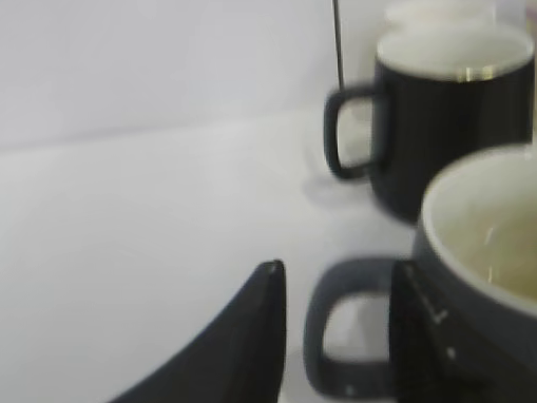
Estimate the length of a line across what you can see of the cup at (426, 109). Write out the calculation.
Real size ≈ 12.3 cm
Edge pixels: (334, 174), (529, 38)
Size in the image = √((529 - 334)² + (174 - 38)²) = 238 px
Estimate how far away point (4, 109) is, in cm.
38.7
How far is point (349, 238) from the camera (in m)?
0.277
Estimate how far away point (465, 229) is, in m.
0.178
